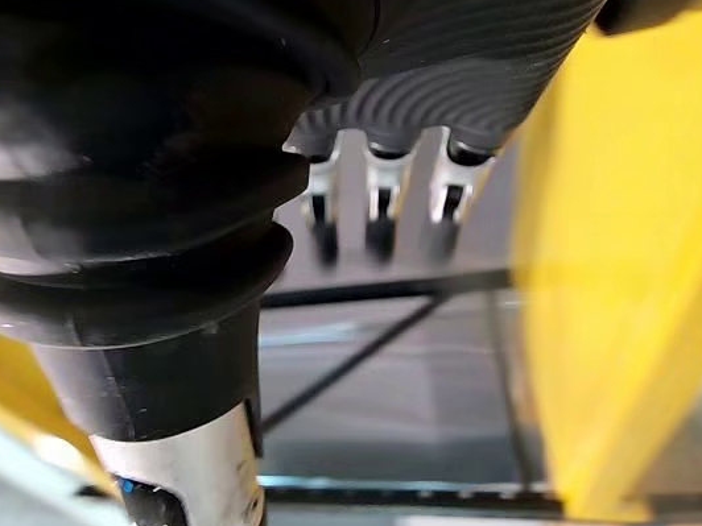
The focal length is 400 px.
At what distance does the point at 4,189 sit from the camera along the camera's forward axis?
0.050 meters

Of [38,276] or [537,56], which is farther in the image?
[537,56]

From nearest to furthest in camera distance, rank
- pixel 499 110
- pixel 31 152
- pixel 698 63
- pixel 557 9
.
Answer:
pixel 31 152 → pixel 557 9 → pixel 499 110 → pixel 698 63

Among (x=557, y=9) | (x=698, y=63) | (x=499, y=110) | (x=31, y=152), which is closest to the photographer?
(x=31, y=152)

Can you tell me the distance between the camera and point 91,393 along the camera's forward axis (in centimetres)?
7.2

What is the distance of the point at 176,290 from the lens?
0.062 meters

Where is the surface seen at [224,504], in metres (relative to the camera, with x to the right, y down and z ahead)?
(-0.032, 0.061, 0.095)

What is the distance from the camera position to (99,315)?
0.192 ft

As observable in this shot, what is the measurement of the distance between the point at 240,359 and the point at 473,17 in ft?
0.260

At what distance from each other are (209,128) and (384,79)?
0.168ft

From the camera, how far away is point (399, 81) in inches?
3.70

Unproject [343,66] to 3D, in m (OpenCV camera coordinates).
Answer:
(-0.001, -0.030, 0.064)

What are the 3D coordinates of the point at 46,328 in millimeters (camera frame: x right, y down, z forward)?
(-47, 10, 58)

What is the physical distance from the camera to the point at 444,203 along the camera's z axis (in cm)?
16.8

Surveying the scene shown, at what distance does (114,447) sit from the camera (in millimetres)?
79

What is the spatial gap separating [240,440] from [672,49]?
0.224m

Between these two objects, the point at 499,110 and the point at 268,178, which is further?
the point at 499,110

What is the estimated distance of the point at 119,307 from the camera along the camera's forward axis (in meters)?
0.059

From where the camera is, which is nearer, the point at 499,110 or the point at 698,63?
the point at 499,110

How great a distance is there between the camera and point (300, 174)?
0.073 m

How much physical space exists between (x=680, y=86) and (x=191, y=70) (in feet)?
0.678

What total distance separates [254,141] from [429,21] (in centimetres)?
3.8
